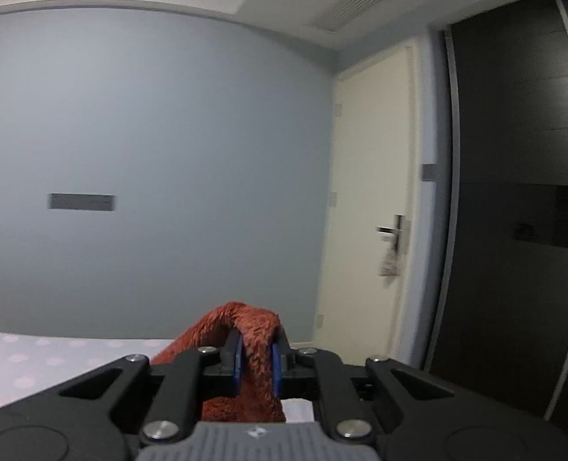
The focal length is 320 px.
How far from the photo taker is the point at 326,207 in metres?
2.29

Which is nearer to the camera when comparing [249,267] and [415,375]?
[415,375]

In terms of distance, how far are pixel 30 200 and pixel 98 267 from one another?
1.716 ft

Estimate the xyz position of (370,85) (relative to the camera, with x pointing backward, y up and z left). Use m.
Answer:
(-2.009, 0.982, -0.588)

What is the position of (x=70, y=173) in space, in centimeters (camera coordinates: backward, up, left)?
(-140.7, 32.2, 108.0)

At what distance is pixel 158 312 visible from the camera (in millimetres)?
1704

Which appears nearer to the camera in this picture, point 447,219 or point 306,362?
point 306,362

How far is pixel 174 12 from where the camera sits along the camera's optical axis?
5.188 feet

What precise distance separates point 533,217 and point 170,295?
6.184 ft

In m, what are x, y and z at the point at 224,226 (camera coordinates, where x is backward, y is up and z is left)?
(-1.885, 0.027, 0.343)

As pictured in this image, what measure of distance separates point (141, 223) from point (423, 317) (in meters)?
1.57

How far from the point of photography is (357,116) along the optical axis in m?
2.12

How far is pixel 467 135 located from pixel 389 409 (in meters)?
1.75

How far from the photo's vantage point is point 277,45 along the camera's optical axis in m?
1.95

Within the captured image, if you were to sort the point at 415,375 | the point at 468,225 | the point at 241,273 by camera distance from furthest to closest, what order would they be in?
the point at 241,273 → the point at 468,225 → the point at 415,375

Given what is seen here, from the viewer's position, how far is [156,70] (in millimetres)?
1590

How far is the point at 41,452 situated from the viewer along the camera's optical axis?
0.04 m

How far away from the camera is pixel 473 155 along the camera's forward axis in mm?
1426

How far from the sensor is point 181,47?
1.64 meters

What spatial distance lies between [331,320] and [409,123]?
4.609ft

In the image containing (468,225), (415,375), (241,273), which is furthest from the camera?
(241,273)

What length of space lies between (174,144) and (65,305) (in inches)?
41.74

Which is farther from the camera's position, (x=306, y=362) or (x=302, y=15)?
(x=302, y=15)
